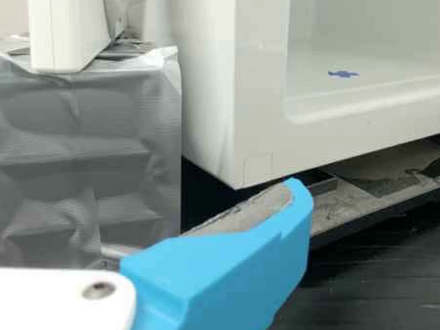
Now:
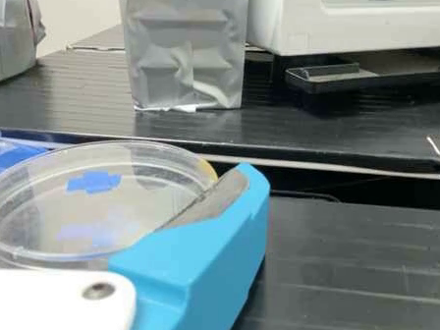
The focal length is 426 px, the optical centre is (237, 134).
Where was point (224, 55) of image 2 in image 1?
[148, 202]
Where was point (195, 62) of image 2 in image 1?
[103, 217]
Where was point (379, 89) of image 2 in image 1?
hidden
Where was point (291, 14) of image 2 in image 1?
[246, 131]
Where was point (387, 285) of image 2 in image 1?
out of view
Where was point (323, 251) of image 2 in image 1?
out of view
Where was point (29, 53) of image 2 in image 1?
out of view
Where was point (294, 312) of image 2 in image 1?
out of view
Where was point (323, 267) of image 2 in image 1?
out of view
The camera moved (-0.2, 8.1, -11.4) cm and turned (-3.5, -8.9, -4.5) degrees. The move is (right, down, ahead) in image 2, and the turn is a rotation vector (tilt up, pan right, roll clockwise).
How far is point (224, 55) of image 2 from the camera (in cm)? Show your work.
Same point in image 1: (148, 202)
Lens distortion: small
Corrected for the turn = (148, 202) rotated by (3.5, 8.9, 4.5) degrees = (212, 170)
Disparity in y = 170 - 55 = 115 px
Pixels from centre = 170 - 134 = 36 px
Depth = (focal length × move down - pixels from centre × move ahead) / disparity = (426 × 8.1 - 36 × (-11.4)) / 115 = (3450.6 - (-410.4)) / 115 = 3861 / 115 = 33.6 cm
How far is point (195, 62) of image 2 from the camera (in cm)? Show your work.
Same point in image 1: (103, 217)
Lens distortion: small
Corrected for the turn = (103, 217) rotated by (3.5, 8.9, 4.5) degrees = (169, 180)
Disparity in y = 180 - 62 = 118 px
Pixels from centre = 180 - 134 = 46 px
Depth = (focal length × move down - pixels from centre × move ahead) / disparity = (426 × 8.1 - 46 × (-11.4)) / 118 = (3450.6 - (-524.4)) / 118 = 3975 / 118 = 33.7 cm
